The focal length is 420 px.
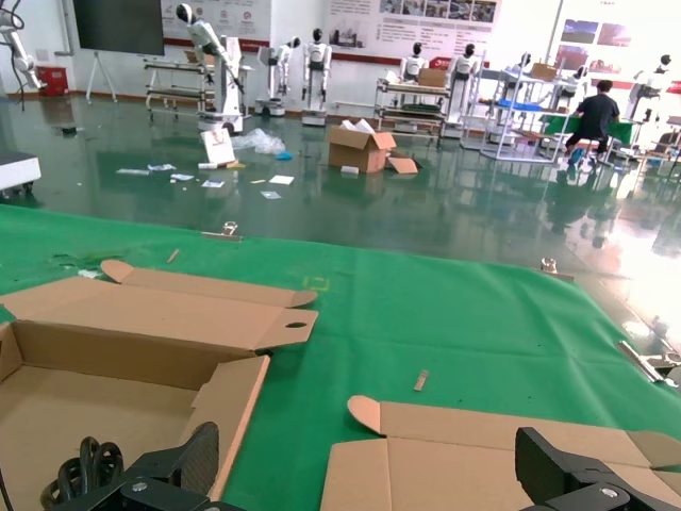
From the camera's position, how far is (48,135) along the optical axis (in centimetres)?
430.2

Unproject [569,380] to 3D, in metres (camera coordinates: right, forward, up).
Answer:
(0.256, 0.467, -0.138)

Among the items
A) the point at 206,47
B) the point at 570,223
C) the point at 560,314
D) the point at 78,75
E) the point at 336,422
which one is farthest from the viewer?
the point at 78,75

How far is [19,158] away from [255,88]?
4.228 m

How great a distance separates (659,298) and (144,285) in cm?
298.1

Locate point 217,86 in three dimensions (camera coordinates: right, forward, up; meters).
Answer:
(-1.564, 5.183, 2.143)

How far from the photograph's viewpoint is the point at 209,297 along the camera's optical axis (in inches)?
21.66

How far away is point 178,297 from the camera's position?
53.3cm

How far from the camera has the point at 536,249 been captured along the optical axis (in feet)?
9.923

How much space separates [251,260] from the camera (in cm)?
67.9

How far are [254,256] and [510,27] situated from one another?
6.103 metres

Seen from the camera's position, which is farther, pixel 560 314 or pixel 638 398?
pixel 560 314

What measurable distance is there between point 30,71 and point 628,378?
7.128 metres

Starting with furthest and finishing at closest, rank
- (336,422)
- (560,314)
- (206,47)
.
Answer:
(206,47), (560,314), (336,422)

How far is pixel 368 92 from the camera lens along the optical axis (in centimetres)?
616.8

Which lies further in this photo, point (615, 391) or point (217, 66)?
point (217, 66)

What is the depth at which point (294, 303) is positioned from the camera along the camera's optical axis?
563 mm

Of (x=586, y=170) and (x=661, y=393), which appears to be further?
(x=586, y=170)

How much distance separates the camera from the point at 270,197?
3.362 meters

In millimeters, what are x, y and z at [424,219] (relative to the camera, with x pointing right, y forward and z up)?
(641, 3299, 304)

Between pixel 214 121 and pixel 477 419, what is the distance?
551.9 cm

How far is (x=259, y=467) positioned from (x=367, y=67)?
21.189 ft

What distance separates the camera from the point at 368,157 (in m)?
4.133
